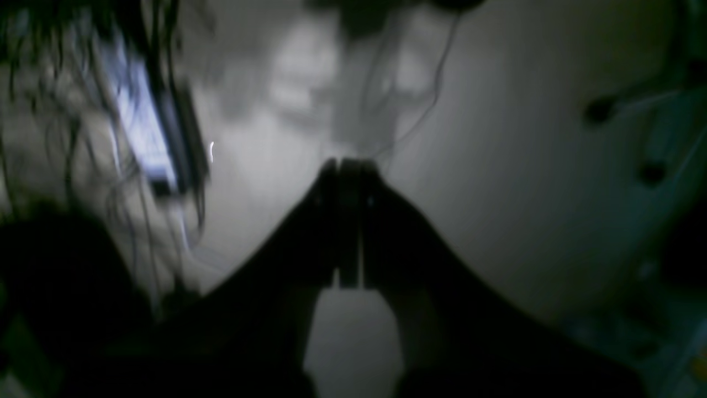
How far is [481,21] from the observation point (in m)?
0.204

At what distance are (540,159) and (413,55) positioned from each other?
126 millimetres

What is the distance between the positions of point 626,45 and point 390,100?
0.171m

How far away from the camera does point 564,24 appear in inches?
8.02

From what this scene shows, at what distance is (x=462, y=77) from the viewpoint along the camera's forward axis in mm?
214

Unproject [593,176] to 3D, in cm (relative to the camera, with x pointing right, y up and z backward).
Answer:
(19.4, 1.8, -24.3)

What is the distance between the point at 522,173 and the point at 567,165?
0.037m

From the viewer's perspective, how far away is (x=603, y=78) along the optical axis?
21.8 cm

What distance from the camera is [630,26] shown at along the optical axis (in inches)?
8.15

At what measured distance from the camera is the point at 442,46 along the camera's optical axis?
0.683 ft

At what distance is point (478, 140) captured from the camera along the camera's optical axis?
22.7 cm

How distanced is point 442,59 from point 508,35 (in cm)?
4.7

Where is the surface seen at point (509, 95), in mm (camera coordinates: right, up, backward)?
(112, 75, -217)

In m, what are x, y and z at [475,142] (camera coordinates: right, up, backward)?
(0.091, 0.043, -0.227)

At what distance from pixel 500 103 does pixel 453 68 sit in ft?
0.142

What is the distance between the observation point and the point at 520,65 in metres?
0.211

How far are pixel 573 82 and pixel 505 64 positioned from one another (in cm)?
5.3

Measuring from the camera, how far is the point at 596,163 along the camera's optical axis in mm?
239
